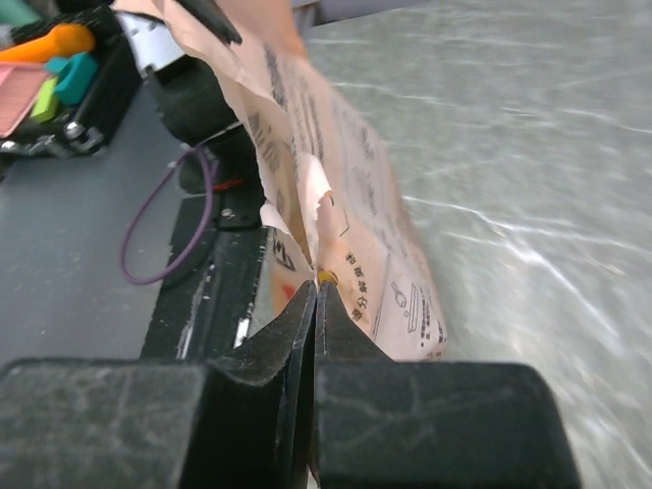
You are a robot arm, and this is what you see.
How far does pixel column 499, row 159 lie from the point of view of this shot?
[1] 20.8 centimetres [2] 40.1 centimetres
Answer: 2
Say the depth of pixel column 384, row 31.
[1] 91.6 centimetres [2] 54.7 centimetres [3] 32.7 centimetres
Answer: 2
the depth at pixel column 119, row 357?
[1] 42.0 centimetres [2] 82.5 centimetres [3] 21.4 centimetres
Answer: 1
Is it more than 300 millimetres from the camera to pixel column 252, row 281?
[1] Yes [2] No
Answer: 1
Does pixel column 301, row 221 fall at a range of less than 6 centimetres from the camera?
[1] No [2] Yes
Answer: 1
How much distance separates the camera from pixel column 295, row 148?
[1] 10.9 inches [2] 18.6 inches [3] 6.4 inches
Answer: 3
